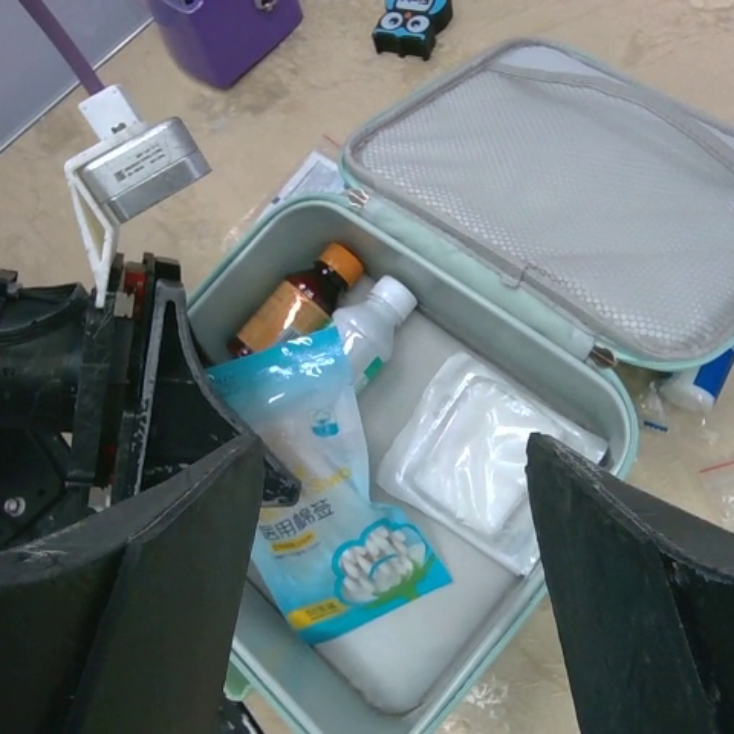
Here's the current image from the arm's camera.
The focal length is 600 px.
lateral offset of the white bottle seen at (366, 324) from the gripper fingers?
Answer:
1.8 cm to the left, more or less.
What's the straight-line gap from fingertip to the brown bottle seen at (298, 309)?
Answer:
It measures 24.6 cm.
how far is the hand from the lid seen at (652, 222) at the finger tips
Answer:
The gap is 25.8 cm.
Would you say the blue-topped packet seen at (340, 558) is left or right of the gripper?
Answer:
My answer: left.
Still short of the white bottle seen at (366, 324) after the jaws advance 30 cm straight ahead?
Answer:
No
